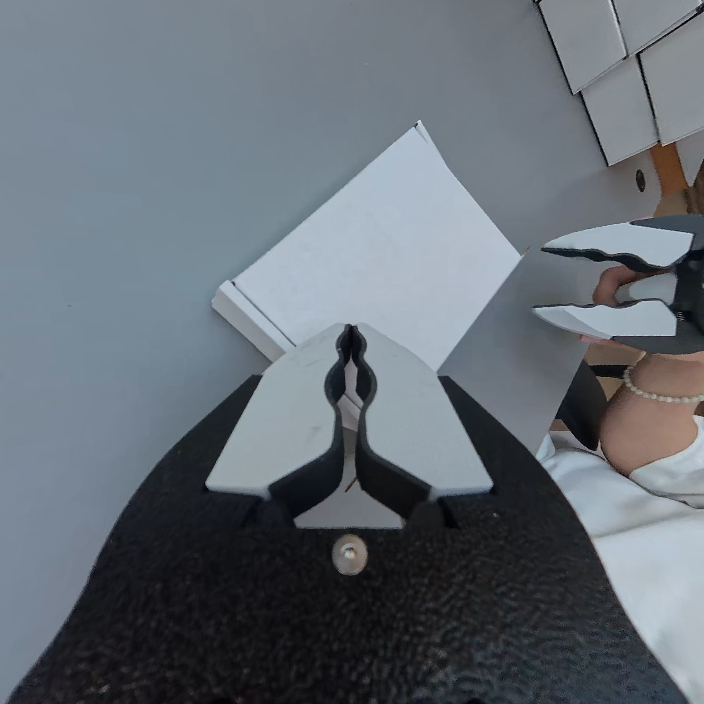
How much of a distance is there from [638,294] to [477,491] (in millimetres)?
299

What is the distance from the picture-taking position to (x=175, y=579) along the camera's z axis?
0.046m

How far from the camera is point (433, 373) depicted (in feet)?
0.312

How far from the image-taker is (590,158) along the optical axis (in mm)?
391

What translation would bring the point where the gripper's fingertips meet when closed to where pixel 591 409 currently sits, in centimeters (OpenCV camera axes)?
(36.6, 9.8, 30.7)

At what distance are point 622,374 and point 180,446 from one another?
3.322 feet

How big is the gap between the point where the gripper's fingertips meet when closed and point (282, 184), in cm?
11.5

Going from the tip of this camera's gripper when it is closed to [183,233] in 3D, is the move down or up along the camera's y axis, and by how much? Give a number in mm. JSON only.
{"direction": "up", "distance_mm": 54}

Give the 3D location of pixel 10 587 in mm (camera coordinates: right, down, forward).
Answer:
(-145, 100, 125)

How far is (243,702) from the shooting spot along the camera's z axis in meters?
0.036

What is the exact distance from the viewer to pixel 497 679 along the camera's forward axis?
0.037 metres

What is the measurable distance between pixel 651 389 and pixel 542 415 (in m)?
0.126

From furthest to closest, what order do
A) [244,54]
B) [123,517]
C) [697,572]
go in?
[697,572] > [244,54] > [123,517]

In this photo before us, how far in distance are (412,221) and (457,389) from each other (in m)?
0.113

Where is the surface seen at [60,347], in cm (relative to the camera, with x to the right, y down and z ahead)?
(-13.4, -0.2, 13.5)

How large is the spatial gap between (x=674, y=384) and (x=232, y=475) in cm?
43.3

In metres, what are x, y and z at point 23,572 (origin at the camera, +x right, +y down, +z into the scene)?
(-0.141, 0.095, 0.127)

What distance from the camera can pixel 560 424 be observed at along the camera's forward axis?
53.8cm

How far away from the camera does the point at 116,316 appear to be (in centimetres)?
14.6

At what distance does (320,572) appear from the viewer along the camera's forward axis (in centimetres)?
4.7

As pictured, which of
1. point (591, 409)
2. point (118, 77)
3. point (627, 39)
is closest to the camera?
point (118, 77)

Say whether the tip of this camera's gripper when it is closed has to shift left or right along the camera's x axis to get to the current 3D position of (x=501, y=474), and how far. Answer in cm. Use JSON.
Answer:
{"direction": "right", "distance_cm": 3.4}

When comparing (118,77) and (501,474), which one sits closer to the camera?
(501,474)

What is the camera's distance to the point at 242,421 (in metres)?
0.078

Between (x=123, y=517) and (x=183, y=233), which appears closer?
(x=123, y=517)

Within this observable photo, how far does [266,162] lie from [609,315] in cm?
26.7

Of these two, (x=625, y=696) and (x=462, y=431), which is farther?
(x=462, y=431)
